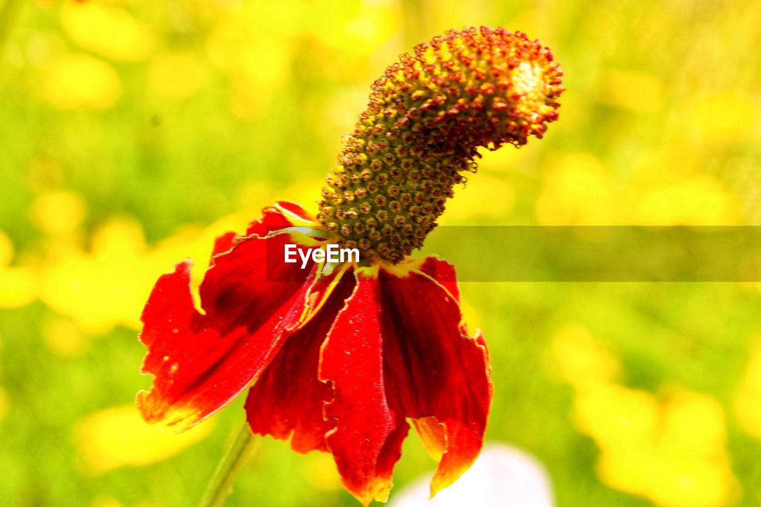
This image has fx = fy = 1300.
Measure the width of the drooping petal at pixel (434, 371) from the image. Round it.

1 cm.

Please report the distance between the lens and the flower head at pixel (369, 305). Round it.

13 cm.

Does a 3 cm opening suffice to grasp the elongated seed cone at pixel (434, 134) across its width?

Yes.

